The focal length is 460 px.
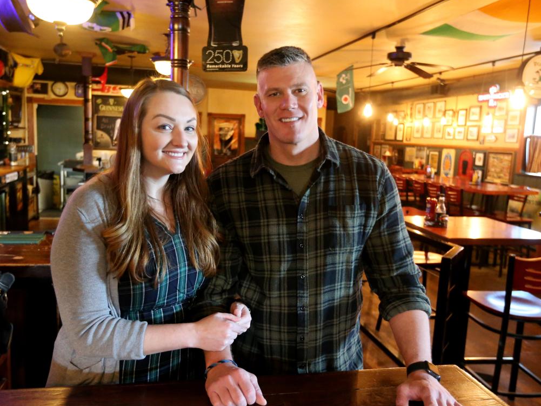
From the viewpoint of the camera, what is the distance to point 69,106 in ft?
37.6

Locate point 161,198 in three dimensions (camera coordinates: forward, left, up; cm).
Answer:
(156, 38, 2)

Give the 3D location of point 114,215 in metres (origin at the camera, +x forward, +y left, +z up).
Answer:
(1.33, 0.46, -0.04)

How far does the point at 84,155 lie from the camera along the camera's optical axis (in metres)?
8.41

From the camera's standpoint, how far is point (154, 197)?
1519 mm

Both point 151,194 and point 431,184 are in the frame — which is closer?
point 151,194

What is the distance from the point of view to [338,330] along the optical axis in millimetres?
1581

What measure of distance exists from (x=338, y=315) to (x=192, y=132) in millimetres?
796

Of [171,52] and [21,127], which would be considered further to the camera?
[21,127]

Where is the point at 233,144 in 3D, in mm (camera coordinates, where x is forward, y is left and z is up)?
(12518, 1017, 1603)

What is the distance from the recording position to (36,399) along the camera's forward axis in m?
1.15

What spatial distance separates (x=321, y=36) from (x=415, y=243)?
139 inches

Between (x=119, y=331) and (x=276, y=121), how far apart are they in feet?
2.69

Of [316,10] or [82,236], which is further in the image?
[316,10]

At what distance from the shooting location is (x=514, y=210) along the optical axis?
8.68 metres

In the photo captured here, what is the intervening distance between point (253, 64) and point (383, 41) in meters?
3.12

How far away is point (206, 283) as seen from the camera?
61.5 inches

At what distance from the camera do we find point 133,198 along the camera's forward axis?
1379 millimetres

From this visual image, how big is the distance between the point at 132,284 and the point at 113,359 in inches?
8.8

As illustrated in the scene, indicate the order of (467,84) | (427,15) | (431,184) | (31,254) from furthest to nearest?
(467,84) → (431,184) → (427,15) → (31,254)

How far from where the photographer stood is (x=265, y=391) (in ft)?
4.14

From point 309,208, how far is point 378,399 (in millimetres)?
618

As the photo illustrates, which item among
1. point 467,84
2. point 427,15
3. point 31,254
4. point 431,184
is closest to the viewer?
point 31,254
